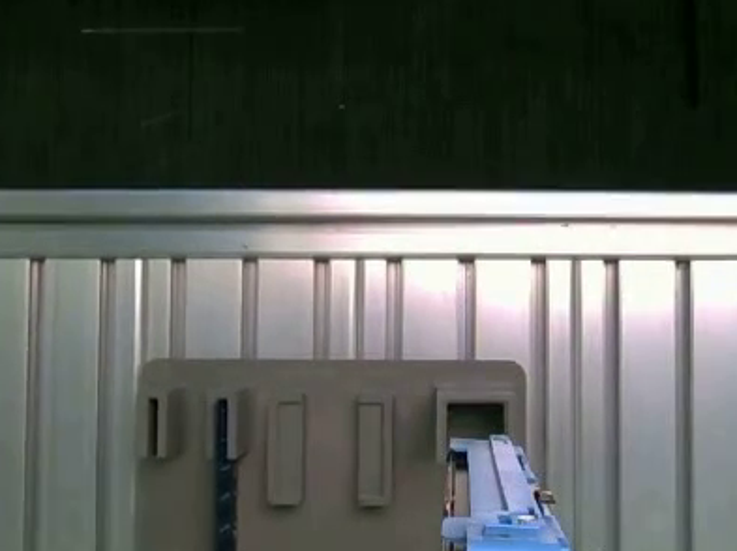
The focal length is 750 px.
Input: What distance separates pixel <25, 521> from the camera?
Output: Around 0.421 metres.
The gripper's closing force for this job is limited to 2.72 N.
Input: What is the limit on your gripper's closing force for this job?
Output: 2.72 N
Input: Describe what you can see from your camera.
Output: A grey-brown plate with a row of raised, rectangular slotted holders sits on a grooved, silvery metal surface. A thin dark blue piece stands in one of the slots, and a light blue object is at the wide holder on the right. Beyond the metal surface, the background is very dark.
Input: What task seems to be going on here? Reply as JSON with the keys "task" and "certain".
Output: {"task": "fitting parts into or removing them from a slotted holder", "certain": false}
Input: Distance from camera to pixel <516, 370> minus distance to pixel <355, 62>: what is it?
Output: Around -0.850 metres.
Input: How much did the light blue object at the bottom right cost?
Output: I can't tell its price from a photo.
